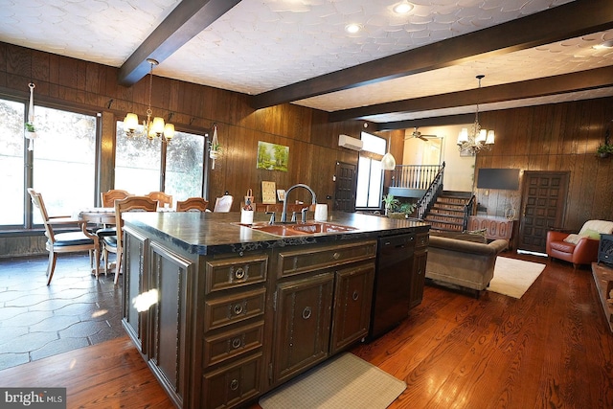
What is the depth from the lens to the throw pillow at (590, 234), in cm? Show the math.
Opposite edges: (581, 233), (600, 238)
Real size across the view ≈ 38.5 cm
Apparent size = √((600 - 581)² + (238 - 233)²) = 20 px
Focal length ≈ 290 px
Distance = focal length × real size / apparent size = 290 × 38.5 / 20 = 558.2 cm
